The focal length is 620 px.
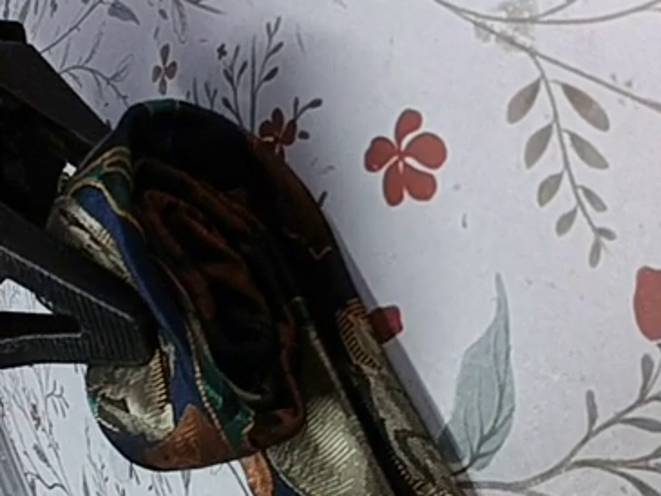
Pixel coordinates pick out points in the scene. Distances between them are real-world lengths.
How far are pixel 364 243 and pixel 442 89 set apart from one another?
31 millimetres

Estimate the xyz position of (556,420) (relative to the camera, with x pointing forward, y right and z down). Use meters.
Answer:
(0.084, 0.033, 0.025)

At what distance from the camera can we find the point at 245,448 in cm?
10.2

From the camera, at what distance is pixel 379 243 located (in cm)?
10.9

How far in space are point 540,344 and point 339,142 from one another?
0.05 m

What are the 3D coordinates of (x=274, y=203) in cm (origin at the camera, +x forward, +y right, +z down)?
(12.3, -1.1, -0.9)

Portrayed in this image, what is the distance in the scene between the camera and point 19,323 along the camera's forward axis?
128 mm

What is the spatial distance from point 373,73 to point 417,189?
2.3 cm

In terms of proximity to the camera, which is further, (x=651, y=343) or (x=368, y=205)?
(x=368, y=205)

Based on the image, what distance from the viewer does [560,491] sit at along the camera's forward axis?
83mm

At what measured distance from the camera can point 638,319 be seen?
0.244 ft

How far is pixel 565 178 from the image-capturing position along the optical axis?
8.2 cm

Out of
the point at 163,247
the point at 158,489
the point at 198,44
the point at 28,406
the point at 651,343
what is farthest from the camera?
the point at 28,406

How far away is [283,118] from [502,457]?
3.12 inches

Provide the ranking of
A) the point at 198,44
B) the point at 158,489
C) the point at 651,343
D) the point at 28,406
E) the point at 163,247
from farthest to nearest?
the point at 28,406 > the point at 158,489 > the point at 198,44 > the point at 163,247 > the point at 651,343

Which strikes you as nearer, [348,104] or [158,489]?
[348,104]

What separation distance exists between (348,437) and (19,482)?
0.34 metres

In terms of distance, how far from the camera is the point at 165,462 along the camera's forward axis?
4.46 inches

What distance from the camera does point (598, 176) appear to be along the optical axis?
0.08 m

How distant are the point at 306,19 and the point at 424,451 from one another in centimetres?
8.6

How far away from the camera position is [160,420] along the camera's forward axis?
0.11m

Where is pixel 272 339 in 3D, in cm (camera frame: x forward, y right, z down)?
(10.9, -1.0, 1.6)

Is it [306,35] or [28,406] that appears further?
[28,406]
